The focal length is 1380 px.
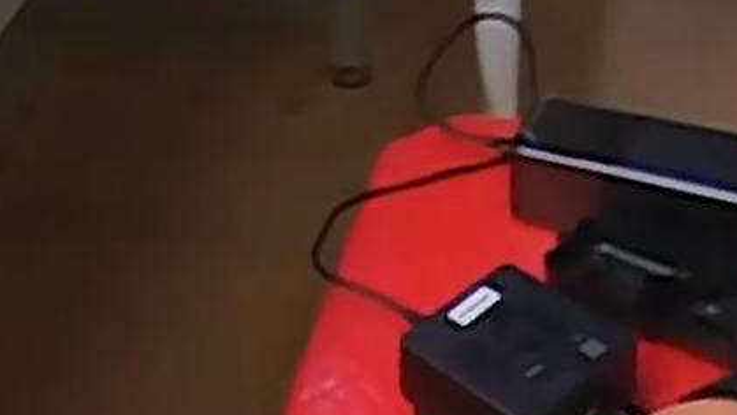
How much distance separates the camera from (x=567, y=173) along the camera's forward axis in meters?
0.69

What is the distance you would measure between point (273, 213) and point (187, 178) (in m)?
0.10

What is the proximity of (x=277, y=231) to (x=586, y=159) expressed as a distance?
2.554ft

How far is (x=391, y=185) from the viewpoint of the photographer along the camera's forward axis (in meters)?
0.75

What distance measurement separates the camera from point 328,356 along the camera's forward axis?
676 mm

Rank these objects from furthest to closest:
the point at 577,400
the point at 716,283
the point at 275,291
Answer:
the point at 275,291
the point at 716,283
the point at 577,400

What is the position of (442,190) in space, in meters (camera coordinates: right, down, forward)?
(0.040, -0.009, 0.757)

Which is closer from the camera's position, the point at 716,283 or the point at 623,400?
the point at 623,400

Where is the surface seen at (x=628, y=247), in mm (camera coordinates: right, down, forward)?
(126, 19, 682)

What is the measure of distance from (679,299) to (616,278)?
31 millimetres

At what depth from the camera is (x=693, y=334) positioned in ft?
2.12

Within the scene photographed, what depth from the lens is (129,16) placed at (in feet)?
4.85

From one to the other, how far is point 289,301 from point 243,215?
0.336 feet

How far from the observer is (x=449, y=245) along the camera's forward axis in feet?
2.50

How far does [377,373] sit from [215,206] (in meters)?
0.81

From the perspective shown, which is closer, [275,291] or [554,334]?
[554,334]

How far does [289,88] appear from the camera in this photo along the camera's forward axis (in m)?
1.53

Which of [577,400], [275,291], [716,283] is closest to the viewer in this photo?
[577,400]

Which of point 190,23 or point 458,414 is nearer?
point 458,414

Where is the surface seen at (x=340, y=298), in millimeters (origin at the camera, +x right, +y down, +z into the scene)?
(-14, 44, 671)

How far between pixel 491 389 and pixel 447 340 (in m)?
0.04

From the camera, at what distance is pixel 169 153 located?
1460 millimetres

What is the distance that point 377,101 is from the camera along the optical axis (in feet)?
5.10
